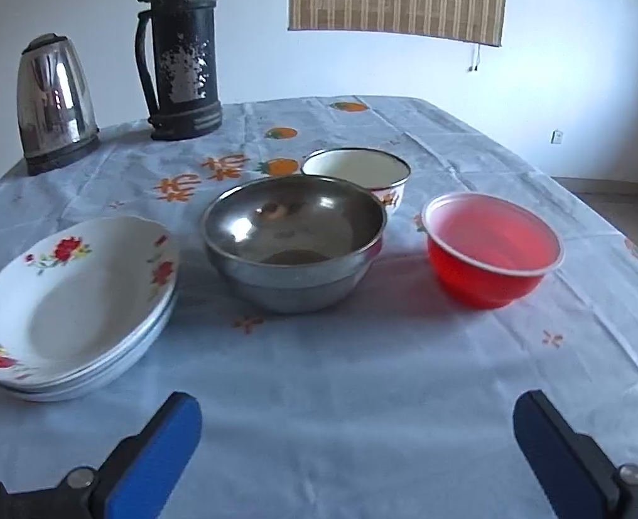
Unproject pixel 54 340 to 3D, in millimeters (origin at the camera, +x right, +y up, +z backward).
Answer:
(-202, -56, -236)

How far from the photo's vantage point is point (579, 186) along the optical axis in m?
2.412

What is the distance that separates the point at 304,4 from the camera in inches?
62.98

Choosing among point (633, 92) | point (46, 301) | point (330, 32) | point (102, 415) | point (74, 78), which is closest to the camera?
point (102, 415)

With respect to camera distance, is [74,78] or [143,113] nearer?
[74,78]

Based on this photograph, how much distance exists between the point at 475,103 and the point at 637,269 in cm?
200.0

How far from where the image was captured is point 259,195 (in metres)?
0.301

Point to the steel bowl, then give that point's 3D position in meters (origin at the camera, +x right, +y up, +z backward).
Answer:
(296, 249), at (-0.017, 0.007, -0.286)

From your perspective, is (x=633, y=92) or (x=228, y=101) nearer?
(x=228, y=101)

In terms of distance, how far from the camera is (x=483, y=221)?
0.307 metres

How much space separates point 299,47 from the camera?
1.704 m

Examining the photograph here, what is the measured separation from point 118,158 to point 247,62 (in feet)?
4.583

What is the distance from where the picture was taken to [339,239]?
0.285 metres

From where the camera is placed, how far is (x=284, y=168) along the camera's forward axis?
1.581ft

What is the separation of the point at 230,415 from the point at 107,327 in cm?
12.2

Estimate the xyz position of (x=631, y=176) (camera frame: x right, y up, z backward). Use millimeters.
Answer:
(2622, 775, -2416)

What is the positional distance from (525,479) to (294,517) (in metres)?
0.125

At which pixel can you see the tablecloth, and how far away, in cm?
[368, 485], 16.8 cm

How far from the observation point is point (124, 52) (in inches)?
60.32
